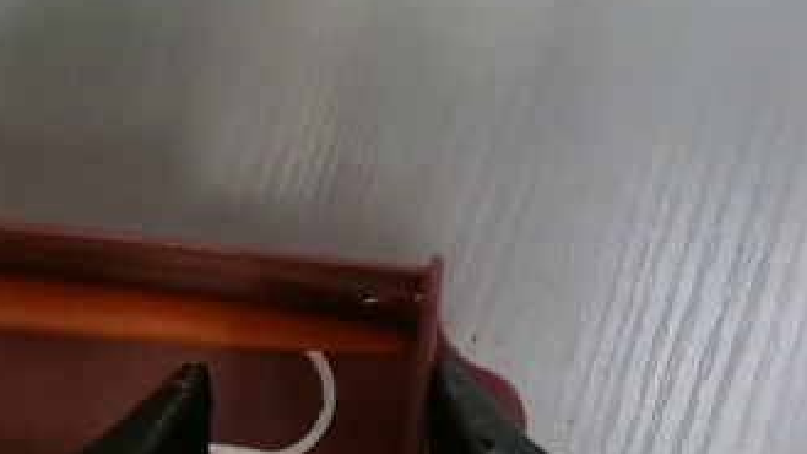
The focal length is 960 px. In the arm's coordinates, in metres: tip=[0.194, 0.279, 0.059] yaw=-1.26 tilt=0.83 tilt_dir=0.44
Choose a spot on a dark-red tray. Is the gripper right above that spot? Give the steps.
Dark-red tray: at (47, 415)
Where the gripper would land: (320, 373)
Offset right in the picture ≈ -0.046 m
Offset up in the picture ≈ -0.008 m
Picture right, in the arm's axes = (cos(yaw), sin(yaw)) = (cos(-1.26), sin(-1.26)) = (0.306, -0.952)
Picture up, in the arm's axes = (-sin(yaw), cos(yaw)) = (0.952, 0.306)
Move = offset right * picture right + offset up * picture up = -0.046 * (0.306, -0.952) + (-0.008) * (0.952, 0.306) = (-0.022, 0.041) m
Goal = tip + move = (0.194, 0.279) + (-0.022, 0.041) = (0.172, 0.320) m
Distance to move = sqrt((-0.022)^2 + 0.041^2) = 0.047 m
Lined up (within 0.02 m)? 0.047 >= 0.02, so no
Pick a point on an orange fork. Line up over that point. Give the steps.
Orange fork: at (47, 298)
Where the gripper would land: (320, 373)
Offset right in the picture ≈ -0.044 m
Offset up in the picture ≈ 0.011 m
Picture right, in the arm's axes = (cos(yaw), sin(yaw)) = (cos(-1.26), sin(-1.26)) = (0.306, -0.952)
Picture up, in the arm's axes = (-sin(yaw), cos(yaw)) = (0.952, 0.306)
Move = offset right * picture right + offset up * picture up = -0.044 * (0.306, -0.952) + 0.011 * (0.952, 0.306) = (-0.003, 0.045) m
Goal = tip + move = (0.194, 0.279) + (-0.003, 0.045) = (0.191, 0.324) m
Distance to move = sqrt((-0.003)^2 + 0.045^2) = 0.045 m
Lined up before the move (within 0.02 m)? 0.045 >= 0.02, so no
